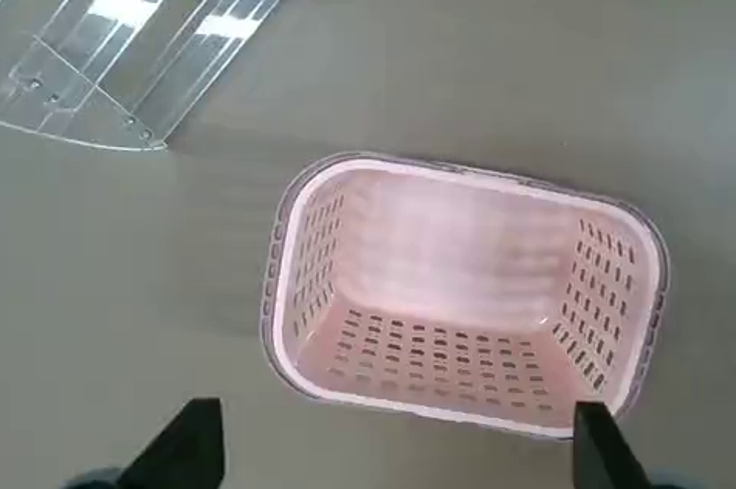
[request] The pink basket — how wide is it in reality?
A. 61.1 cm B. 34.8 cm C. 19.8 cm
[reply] C
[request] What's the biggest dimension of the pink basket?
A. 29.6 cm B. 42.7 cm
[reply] A
